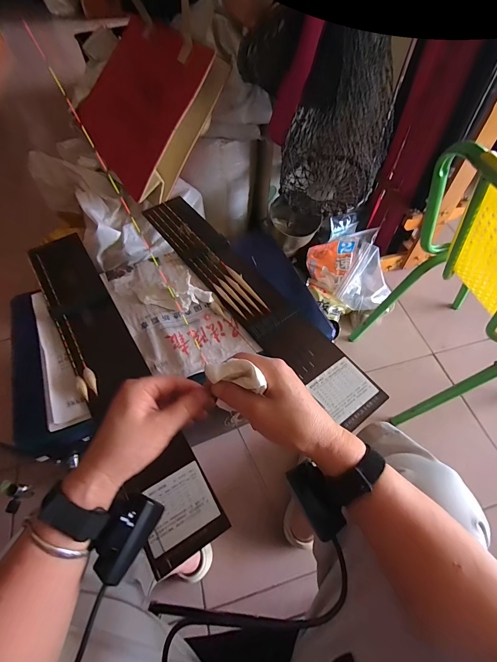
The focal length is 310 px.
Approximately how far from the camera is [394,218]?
40.84 inches

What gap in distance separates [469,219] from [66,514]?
2.222 feet

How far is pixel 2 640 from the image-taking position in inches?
8.77

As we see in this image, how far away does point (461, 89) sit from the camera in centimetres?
72.7

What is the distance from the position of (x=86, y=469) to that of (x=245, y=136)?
0.904 meters

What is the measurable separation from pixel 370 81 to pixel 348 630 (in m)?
0.899

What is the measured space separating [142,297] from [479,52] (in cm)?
89.1

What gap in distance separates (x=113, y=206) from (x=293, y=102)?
1.831 ft

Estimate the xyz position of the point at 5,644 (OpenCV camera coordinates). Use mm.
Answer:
(-175, 225, 223)

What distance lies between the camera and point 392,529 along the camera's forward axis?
26.5cm

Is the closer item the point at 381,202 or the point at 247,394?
the point at 247,394

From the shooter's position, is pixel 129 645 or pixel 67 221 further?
pixel 67 221

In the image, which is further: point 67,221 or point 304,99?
point 67,221

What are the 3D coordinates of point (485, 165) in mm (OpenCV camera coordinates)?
(344, -240, 450)

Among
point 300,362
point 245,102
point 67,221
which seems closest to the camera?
point 300,362

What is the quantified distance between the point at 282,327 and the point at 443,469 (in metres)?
0.297

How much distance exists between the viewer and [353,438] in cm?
28.8

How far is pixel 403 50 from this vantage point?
2.604 ft

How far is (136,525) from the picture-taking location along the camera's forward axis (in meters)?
0.284

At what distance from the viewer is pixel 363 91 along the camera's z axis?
633 millimetres

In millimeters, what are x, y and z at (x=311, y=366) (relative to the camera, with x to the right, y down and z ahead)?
(101, 57, 502)

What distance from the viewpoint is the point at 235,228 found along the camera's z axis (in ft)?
3.561

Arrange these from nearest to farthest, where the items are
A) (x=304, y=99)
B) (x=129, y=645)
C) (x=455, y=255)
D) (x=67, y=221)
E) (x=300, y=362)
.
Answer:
(x=129, y=645), (x=300, y=362), (x=455, y=255), (x=304, y=99), (x=67, y=221)
